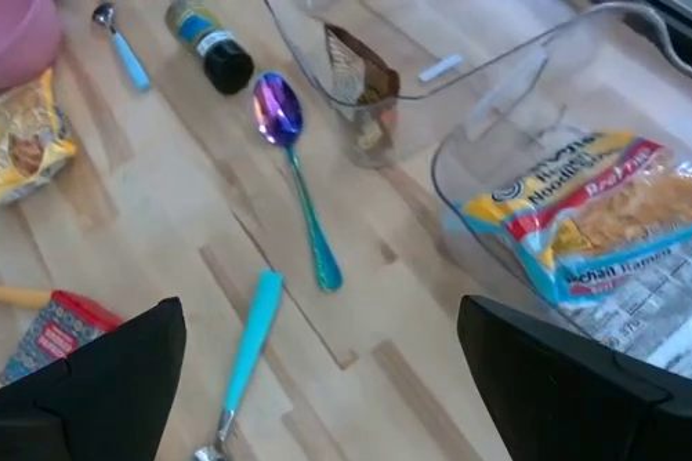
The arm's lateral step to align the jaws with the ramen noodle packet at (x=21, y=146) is 268 mm to the left.
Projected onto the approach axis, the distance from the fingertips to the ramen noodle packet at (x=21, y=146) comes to 335 mm.
